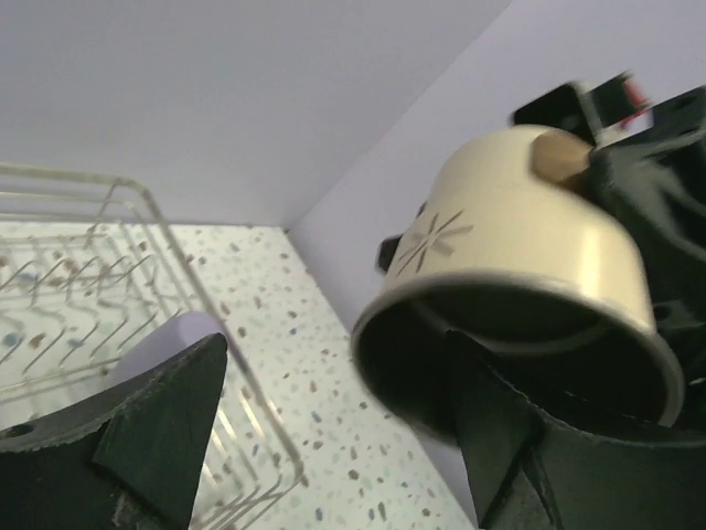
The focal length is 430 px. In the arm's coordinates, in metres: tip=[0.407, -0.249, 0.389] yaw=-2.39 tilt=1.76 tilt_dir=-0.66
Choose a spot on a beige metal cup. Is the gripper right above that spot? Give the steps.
Beige metal cup: pixel (509, 260)
Spot straight below the gripper: (336, 339)
Error right in the image ≈ -0.008 m (measured parallel to the ground, though from here the point appears right of the landing spot)
Error up in the image ≈ -0.035 m (measured parallel to the ground, though from here the point appears above the landing spot)
Image right, in the arm's axes = (cos(yaw), sin(yaw)) = (cos(-2.39), sin(-2.39)) = (-0.731, -0.683)
Image up, in the arm's axes = (-sin(yaw), cos(yaw)) = (0.683, -0.731)
Move = error right × image right + error up × image up = -0.008 × (-0.731, -0.683) + (-0.035) × (0.683, -0.731) = (-0.018, 0.031) m
Goal = tip + move = (0.407, -0.249) + (-0.018, 0.031) = (0.389, -0.218) m
Length of the move = √((-0.018)² + 0.031²) = 0.036 m
Lined up (within 0.02 m)? 0.036 ≥ 0.02, so no
